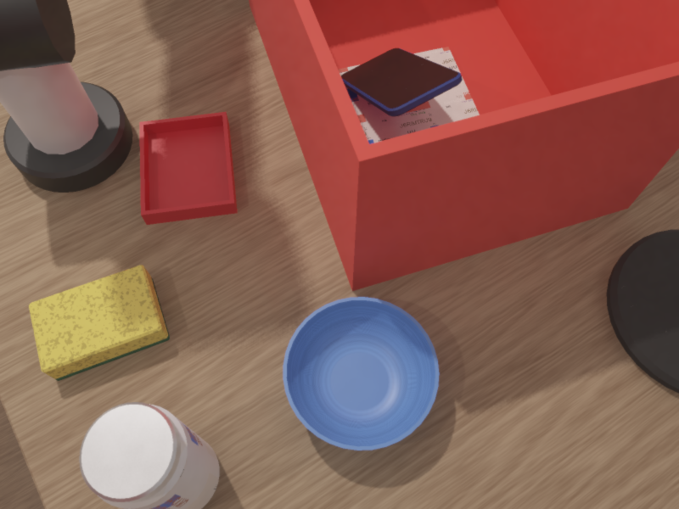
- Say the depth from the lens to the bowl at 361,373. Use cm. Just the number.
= 55.5
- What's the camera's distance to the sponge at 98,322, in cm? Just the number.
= 54.6
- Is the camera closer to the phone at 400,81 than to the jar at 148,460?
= no
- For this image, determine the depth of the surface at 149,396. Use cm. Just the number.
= 55.0
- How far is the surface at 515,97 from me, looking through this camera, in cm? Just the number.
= 69.3
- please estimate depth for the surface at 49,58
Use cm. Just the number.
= 50.1
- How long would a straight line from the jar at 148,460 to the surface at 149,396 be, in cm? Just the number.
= 17.3
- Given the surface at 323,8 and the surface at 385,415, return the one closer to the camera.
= surface at 385,415
